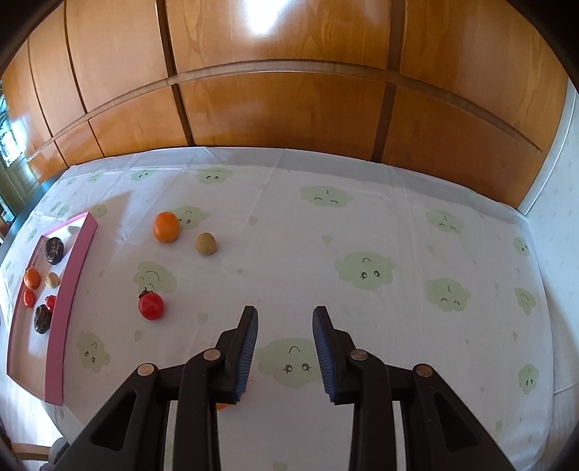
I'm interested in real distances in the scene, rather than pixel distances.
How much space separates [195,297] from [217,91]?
0.356 metres

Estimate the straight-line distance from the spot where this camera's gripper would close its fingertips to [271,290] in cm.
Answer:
8.9

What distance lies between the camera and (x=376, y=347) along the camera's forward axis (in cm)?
17.9

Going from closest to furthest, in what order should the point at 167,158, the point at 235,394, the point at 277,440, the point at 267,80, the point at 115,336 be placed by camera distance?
the point at 235,394 < the point at 277,440 < the point at 115,336 < the point at 267,80 < the point at 167,158

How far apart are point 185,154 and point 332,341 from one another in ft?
1.441

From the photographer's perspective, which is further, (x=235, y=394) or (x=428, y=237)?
(x=428, y=237)

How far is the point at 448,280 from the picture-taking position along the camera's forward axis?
21.2 centimetres

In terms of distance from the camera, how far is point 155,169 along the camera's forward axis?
36.2cm

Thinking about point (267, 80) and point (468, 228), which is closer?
point (468, 228)

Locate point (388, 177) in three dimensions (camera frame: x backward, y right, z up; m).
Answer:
(-0.318, 0.168, 0.123)

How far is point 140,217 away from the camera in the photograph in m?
0.285

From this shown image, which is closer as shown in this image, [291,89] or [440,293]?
[440,293]

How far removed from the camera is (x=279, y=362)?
0.176m

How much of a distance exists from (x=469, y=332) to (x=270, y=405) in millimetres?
223

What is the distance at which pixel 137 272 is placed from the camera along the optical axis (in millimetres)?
231

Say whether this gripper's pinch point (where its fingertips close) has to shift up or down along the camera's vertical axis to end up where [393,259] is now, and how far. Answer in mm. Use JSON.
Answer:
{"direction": "up", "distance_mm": 29}

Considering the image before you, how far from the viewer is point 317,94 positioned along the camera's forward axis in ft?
0.948

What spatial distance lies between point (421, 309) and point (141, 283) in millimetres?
314

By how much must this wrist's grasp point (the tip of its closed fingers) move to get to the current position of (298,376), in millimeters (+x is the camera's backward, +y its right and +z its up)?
(-38, 10, -68)

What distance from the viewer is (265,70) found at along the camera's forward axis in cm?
27.1

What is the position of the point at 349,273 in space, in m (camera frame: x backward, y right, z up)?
(-0.225, 0.067, -0.021)

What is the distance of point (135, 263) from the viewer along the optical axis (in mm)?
239

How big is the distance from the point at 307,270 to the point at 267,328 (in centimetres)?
7.4

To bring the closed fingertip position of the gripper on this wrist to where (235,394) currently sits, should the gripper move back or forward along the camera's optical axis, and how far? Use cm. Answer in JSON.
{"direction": "back", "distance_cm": 6.4}

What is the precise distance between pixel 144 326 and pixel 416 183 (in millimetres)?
436

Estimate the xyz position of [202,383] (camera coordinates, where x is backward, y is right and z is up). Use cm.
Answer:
(-6.1, -2.8, -4.4)

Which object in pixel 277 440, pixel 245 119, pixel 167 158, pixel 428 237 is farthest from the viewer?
pixel 167 158
